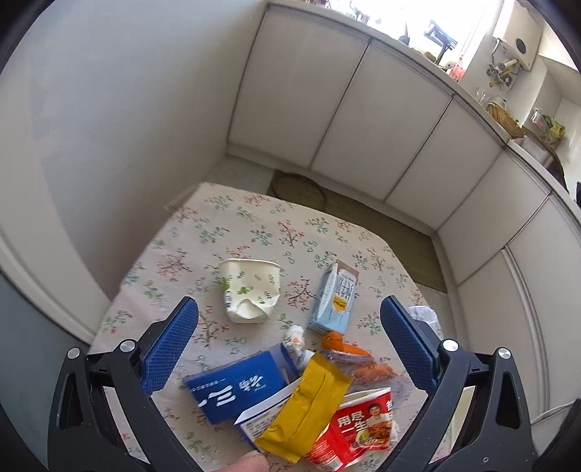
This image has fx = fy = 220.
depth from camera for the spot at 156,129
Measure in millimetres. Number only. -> 391
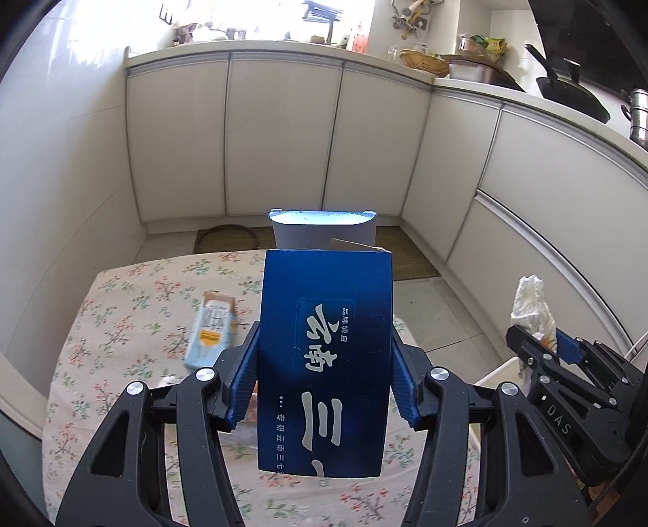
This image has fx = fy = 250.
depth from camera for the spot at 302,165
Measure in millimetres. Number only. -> 899
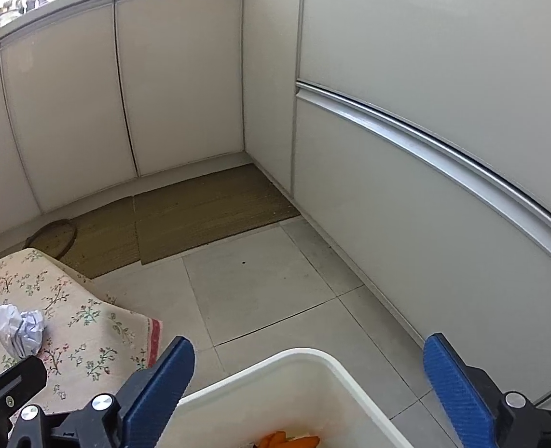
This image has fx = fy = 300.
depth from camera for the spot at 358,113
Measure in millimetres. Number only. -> 469
